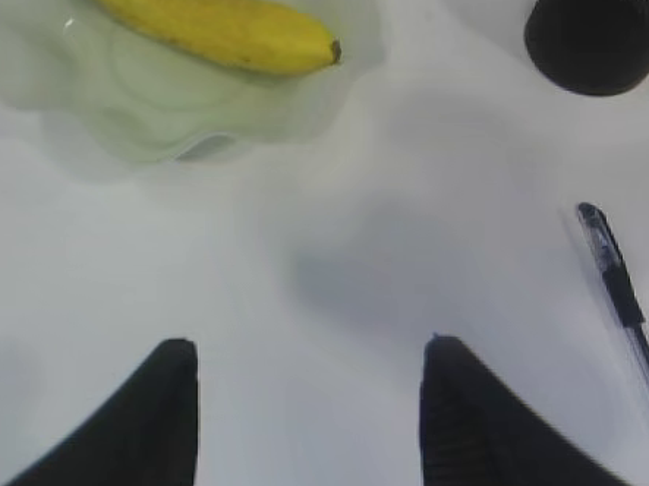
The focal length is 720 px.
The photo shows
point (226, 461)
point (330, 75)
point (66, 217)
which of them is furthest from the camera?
point (330, 75)

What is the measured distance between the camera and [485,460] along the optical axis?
89 millimetres

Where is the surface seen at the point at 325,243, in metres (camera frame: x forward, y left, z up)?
(0.382, -0.001, 0.000)

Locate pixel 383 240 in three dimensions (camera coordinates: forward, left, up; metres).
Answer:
(0.385, -0.031, 0.001)

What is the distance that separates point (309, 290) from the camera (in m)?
0.37

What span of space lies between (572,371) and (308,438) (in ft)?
0.44

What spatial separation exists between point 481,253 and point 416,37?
0.15 metres

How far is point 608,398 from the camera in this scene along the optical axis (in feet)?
1.18

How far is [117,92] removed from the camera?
40.5 centimetres

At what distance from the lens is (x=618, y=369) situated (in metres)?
0.37

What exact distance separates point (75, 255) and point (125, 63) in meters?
0.12

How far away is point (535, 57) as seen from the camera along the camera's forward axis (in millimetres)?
433

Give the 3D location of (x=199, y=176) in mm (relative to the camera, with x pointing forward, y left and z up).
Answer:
(392, 68, 37)

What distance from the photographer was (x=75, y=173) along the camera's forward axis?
0.39m

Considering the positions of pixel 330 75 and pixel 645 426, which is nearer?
pixel 645 426

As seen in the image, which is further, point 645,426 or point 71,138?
point 71,138

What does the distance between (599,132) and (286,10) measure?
19.4 cm

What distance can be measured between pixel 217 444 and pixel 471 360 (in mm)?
250

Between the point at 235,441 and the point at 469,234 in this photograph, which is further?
the point at 469,234

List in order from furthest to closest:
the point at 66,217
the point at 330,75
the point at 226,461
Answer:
1. the point at 330,75
2. the point at 66,217
3. the point at 226,461

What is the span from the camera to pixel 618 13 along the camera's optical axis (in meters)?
0.38

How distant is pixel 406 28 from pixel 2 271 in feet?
0.89

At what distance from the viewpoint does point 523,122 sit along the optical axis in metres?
0.42
